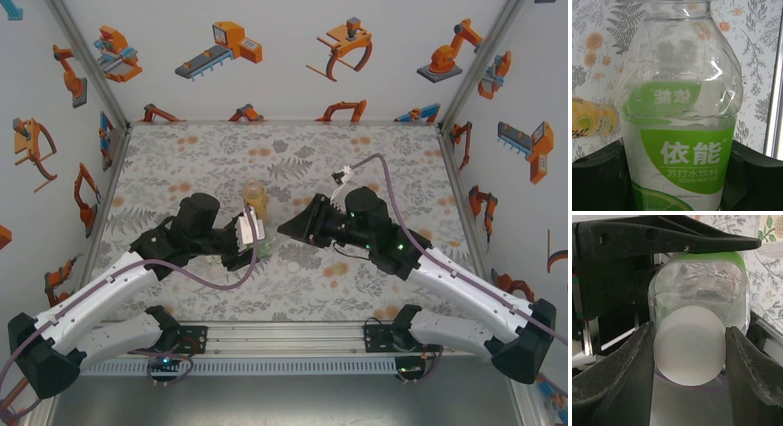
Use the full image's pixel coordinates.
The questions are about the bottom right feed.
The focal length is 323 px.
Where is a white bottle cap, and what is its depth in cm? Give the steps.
Pixel: (689, 349)
Edge pixels: (689, 305), (689, 386)
Apparent size = 386 − 305 = 81 px
True size ≈ 3.6 cm
Distance = focal length × true size ÷ apparent size = 323 × 3.6 ÷ 81 = 14.4 cm
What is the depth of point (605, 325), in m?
0.216
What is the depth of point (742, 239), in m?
0.211
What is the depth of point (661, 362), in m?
0.140
